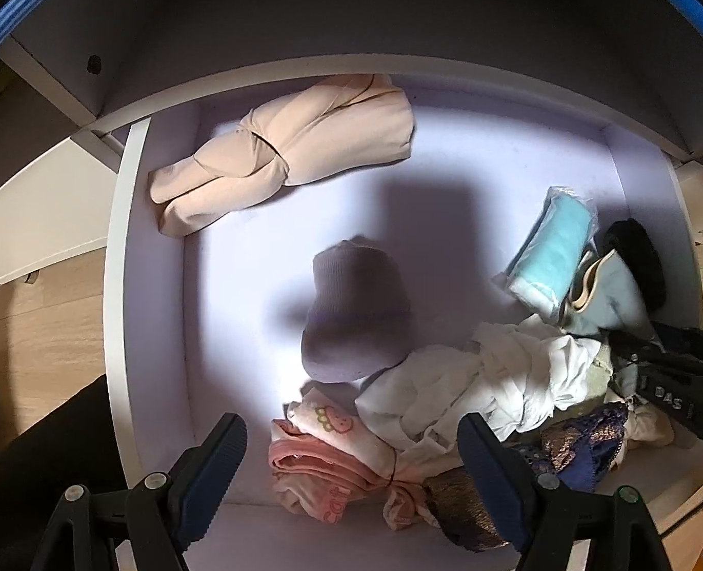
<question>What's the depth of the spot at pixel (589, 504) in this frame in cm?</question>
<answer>Somewhere near 4.3 cm.</answer>
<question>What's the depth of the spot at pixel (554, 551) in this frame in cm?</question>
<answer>Somewhere near 3.1 cm.</answer>
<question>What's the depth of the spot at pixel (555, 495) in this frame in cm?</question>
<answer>Somewhere near 4.9 cm.</answer>
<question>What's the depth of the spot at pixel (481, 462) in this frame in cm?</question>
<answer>Somewhere near 7.5 cm.</answer>
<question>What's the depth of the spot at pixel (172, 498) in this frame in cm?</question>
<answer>Somewhere near 5.4 cm.</answer>
